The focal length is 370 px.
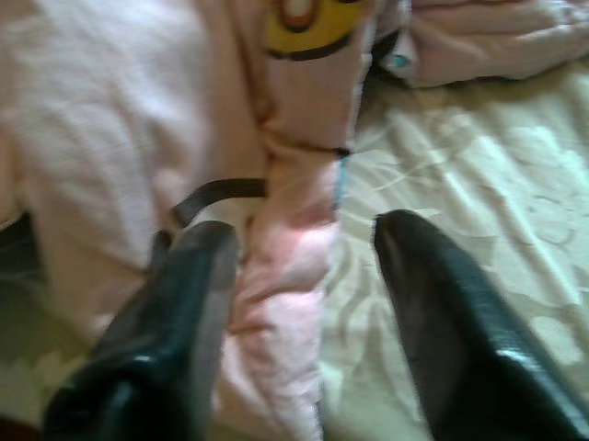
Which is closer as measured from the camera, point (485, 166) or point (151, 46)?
point (151, 46)

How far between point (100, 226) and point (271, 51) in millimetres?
99

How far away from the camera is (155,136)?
147mm

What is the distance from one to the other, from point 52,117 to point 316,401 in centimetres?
15.2

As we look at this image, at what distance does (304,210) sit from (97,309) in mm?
99

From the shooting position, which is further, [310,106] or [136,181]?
[310,106]

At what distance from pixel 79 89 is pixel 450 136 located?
204 millimetres

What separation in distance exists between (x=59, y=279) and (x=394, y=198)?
0.564ft

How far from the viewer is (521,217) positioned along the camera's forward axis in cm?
21.7

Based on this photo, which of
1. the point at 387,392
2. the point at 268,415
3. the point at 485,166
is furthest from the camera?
the point at 485,166

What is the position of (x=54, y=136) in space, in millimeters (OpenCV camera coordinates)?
(-81, -28, 128)

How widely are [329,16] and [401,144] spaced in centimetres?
10.6

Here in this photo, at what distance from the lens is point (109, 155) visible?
13.6 cm

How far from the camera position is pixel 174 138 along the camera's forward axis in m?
0.153

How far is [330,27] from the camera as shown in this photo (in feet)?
0.471

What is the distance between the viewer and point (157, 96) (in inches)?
5.80

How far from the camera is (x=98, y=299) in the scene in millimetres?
151

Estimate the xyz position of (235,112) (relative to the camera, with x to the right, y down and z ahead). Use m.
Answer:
(-0.025, -0.048, 0.169)

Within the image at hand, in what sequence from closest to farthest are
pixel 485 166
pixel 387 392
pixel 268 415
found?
pixel 268 415 → pixel 387 392 → pixel 485 166

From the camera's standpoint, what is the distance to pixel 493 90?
0.249 meters

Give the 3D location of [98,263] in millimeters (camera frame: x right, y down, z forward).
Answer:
(-75, 18, 145)

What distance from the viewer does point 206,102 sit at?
161 mm

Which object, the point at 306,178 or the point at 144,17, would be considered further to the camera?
the point at 306,178
